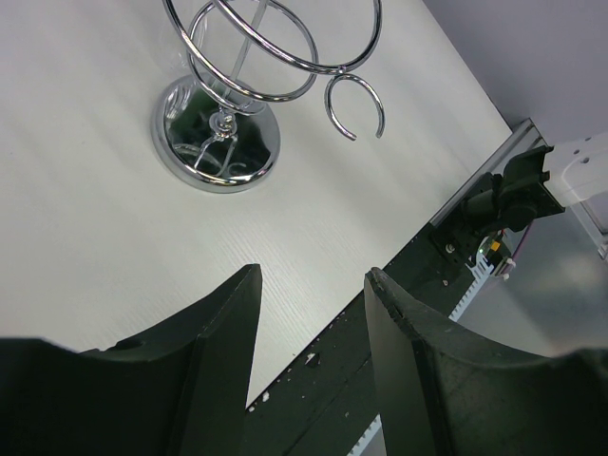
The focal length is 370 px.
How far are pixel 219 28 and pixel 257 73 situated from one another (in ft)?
0.24

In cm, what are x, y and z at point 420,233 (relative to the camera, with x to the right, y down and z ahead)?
(16.1, 0.7, 53.7)

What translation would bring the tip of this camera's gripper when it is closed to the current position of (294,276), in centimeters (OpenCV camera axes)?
(-1.7, 3.7, 28.4)

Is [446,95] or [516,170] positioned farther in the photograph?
[446,95]

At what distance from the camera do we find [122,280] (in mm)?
353

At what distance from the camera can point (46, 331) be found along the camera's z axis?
318 millimetres

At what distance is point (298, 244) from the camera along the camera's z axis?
446mm

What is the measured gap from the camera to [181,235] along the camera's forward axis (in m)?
0.39

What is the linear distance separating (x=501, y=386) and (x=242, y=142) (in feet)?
1.36

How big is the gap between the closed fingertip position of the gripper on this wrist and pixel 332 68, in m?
0.14

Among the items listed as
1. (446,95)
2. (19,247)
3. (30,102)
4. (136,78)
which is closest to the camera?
(19,247)

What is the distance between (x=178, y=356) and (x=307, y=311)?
1.225ft

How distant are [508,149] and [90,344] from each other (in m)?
0.72

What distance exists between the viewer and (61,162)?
0.36m

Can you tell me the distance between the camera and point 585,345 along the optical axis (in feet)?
2.09

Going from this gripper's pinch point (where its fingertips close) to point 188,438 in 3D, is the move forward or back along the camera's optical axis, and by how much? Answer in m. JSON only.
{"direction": "back", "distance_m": 0.077}

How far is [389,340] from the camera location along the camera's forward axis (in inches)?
3.95

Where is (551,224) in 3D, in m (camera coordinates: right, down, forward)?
(0.451, -0.007, 0.684)

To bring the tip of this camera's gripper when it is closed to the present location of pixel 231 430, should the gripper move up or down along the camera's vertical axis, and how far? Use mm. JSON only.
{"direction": "down", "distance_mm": 36}

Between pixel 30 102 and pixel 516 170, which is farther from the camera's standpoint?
pixel 516 170

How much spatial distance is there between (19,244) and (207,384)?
341 mm

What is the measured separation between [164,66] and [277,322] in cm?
32.1

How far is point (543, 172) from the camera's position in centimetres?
44.0

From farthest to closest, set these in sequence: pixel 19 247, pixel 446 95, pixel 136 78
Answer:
pixel 446 95 → pixel 136 78 → pixel 19 247

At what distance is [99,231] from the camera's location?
0.36 meters

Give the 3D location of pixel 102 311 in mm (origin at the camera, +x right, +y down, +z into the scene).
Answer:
(-191, 76, 340)

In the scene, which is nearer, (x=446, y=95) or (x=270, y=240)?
(x=270, y=240)
